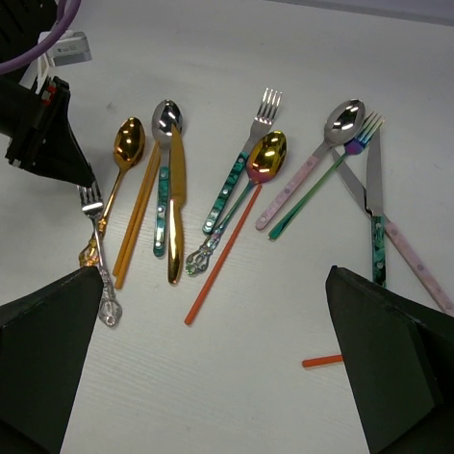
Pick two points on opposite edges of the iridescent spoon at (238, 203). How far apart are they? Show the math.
Actual span ≈ 19.5 cm
Edge pixels: (196, 274), (282, 132)
Span in pixels = √((282 − 196)² + (274 − 132)²) = 166 px
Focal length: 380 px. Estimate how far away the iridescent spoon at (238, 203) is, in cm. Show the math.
Depth = focal length × actual span ÷ span in pixels = 380 × 19.5 ÷ 166 = 44.6 cm
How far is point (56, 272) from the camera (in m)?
0.45
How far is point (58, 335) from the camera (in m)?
0.11
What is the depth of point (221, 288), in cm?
42.0
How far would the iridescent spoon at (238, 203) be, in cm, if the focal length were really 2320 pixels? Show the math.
Depth = focal length × actual span ÷ span in pixels = 2320 × 19.5 ÷ 166 = 272.5 cm
